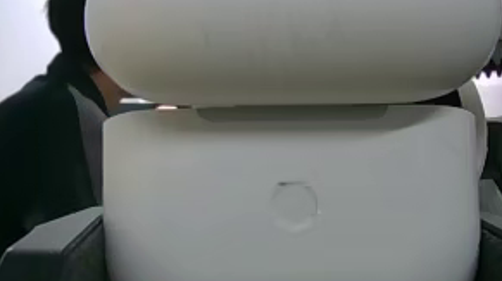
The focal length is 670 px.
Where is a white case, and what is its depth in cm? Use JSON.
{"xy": [263, 224], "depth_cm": 8.6}
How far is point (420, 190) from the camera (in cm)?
8.6
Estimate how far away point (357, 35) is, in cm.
7.8
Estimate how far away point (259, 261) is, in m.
0.086
